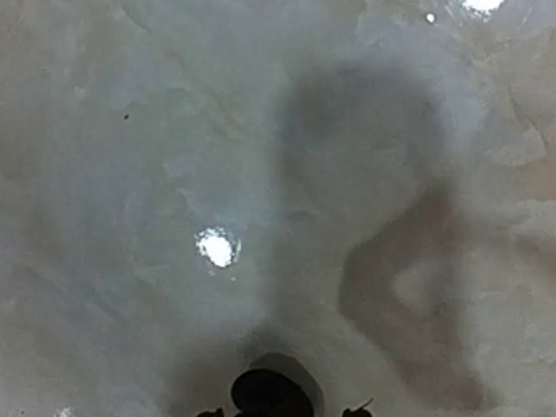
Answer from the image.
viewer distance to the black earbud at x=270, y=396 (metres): 0.138
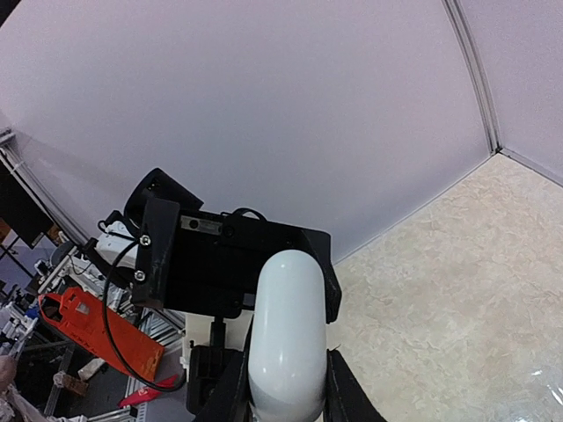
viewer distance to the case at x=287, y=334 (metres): 0.080
